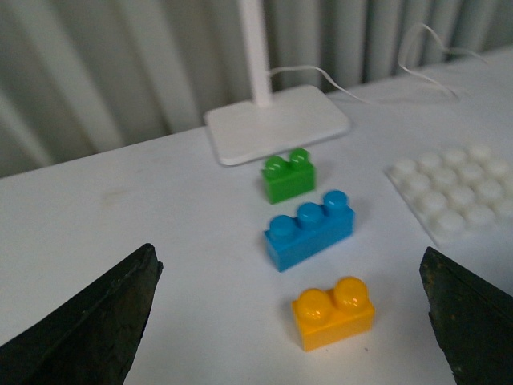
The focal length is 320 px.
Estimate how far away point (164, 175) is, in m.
0.497
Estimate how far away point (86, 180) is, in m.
0.516
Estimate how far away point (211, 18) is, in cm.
53.8
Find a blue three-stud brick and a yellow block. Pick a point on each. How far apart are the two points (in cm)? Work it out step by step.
Blue three-stud brick: at (292, 238), depth ≈ 31.4 cm
Yellow block: at (333, 314), depth ≈ 25.4 cm
Difference across the image ≈ 5.9 cm
Depth difference = 31.4 − 25.4 = 6.0 cm
Straight-line distance = √(difference across the image² + depth difference²) = √(5.9² + 6.0²) = 8.4 cm
